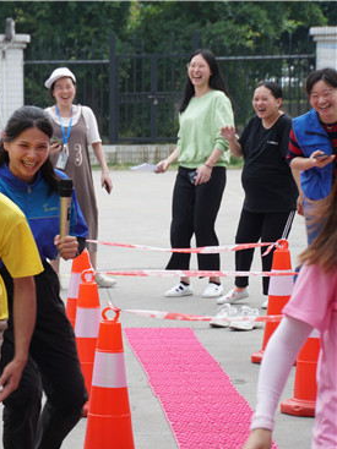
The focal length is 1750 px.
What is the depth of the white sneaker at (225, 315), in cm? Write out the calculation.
Edge pixels: (229, 303), (213, 327)
Real span across the view ≈ 23.4 cm
Apparent span = √((229 - 213)² + (327 - 303)²) = 29 px
Depth = focal length × real span / apparent span = 1750 × 23.4 / 29 = 1412.1 cm
